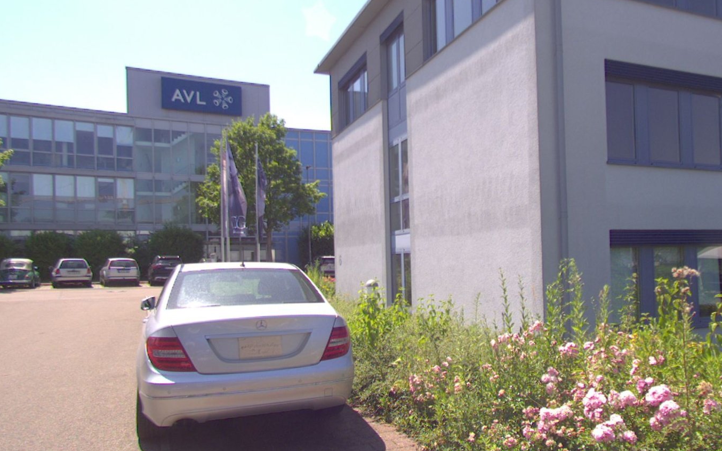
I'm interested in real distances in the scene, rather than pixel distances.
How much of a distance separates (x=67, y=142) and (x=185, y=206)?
8.60 m

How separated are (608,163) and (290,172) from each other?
83.3 feet

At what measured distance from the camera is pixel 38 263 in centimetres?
3298

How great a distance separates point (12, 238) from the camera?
3561 cm

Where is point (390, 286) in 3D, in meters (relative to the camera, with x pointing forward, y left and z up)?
(16.34, -0.94, -1.82)

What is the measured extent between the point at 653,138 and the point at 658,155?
0.34m

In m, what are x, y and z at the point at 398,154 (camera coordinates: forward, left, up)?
(15.72, -1.14, 2.03)

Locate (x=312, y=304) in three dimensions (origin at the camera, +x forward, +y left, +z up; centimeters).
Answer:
(455, 40, -65)

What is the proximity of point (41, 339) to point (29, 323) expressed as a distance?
3.83 metres

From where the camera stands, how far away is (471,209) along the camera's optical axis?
11.5 metres

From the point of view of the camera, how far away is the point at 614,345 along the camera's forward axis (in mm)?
9538

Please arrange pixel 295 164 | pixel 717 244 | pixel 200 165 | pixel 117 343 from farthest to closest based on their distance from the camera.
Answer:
pixel 200 165, pixel 295 164, pixel 717 244, pixel 117 343

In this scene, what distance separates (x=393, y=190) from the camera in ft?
54.5

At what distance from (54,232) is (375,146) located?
28.3 metres

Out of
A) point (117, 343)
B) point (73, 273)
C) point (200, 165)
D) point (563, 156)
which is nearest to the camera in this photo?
point (563, 156)

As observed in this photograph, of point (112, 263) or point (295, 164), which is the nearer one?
point (112, 263)

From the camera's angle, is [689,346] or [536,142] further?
[689,346]

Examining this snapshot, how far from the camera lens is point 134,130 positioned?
129ft

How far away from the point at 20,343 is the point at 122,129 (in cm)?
3154

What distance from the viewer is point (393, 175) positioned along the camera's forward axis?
54.7ft

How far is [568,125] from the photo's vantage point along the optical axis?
954 centimetres

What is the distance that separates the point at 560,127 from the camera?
30.5 feet

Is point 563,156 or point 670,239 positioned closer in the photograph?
point 563,156
